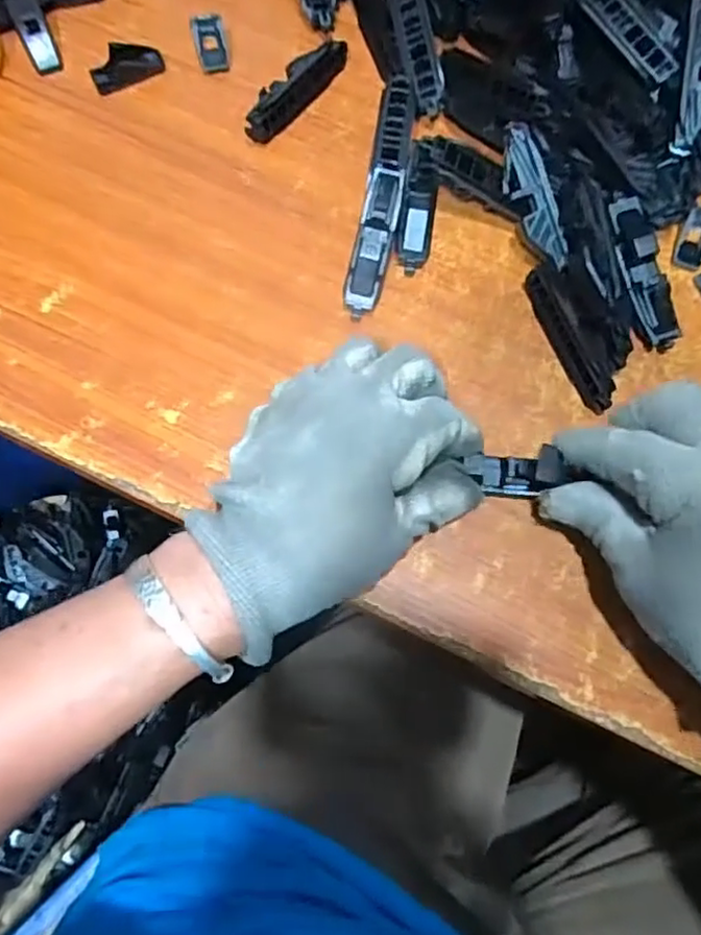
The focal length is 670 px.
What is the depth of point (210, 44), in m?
0.379
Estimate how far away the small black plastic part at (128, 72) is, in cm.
38.7
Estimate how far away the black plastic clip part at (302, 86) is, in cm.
37.9
